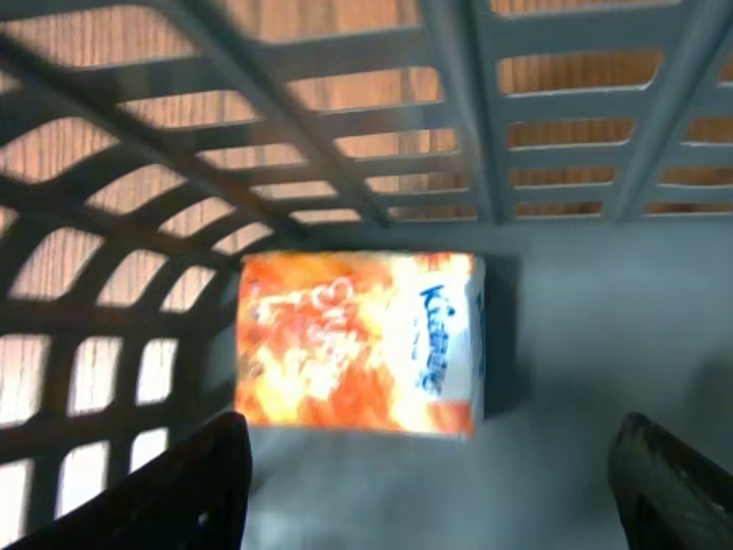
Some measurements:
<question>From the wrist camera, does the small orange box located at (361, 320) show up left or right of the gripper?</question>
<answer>left</answer>
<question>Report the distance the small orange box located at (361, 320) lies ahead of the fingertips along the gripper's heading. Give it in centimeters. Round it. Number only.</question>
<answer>5</answer>
